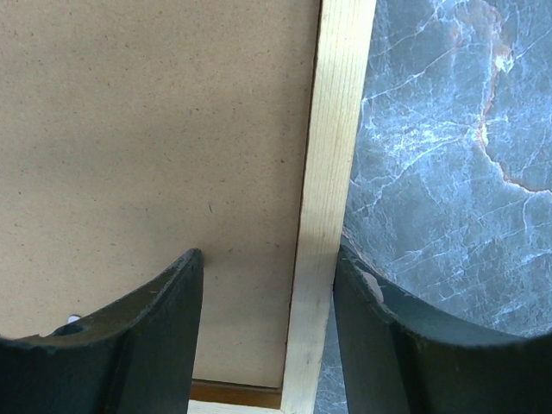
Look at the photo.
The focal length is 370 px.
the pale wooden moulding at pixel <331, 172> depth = 13 cm.
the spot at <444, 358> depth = 5 cm.
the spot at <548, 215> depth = 14 cm.
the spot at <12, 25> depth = 12 cm.
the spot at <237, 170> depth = 14 cm.
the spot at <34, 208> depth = 15 cm.
